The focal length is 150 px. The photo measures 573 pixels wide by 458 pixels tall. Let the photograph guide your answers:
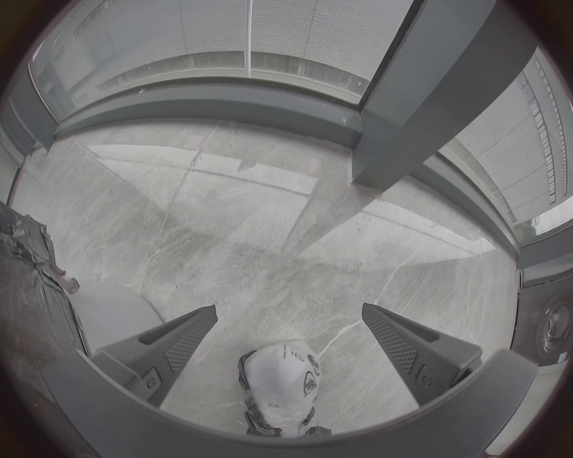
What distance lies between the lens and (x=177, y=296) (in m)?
0.161

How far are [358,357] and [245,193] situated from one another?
0.279 meters

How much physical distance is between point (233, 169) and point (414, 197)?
338 millimetres

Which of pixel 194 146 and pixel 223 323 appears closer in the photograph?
pixel 223 323

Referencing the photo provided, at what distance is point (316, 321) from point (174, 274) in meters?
0.190

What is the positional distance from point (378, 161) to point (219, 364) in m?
0.336

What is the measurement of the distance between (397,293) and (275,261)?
7.71 inches

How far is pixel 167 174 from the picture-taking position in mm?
200

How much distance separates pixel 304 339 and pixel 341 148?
30.6 cm

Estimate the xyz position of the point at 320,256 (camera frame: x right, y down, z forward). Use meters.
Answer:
(0.045, 0.035, 0.198)

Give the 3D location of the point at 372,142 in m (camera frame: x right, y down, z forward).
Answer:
(0.122, -0.123, 0.185)

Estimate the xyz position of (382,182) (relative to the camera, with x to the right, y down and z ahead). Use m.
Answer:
(0.154, -0.076, 0.218)

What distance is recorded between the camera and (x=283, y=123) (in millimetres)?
235

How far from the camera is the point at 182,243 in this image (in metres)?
0.179

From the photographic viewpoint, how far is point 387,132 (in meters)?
0.149

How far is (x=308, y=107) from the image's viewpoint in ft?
0.702

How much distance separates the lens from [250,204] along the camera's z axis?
0.204 m

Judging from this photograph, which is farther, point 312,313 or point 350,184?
point 350,184

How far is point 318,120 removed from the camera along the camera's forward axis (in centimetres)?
21.8

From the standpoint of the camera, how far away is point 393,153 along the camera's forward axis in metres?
0.161
